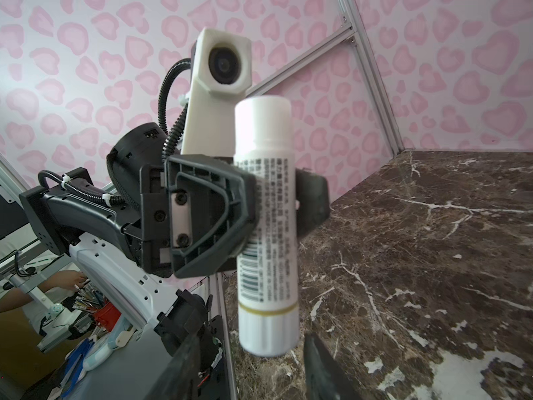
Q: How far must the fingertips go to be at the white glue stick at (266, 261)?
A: The white glue stick at (266, 261) is 33 mm away.
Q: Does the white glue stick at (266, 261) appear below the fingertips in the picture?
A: No.
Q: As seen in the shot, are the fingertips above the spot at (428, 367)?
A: Yes.
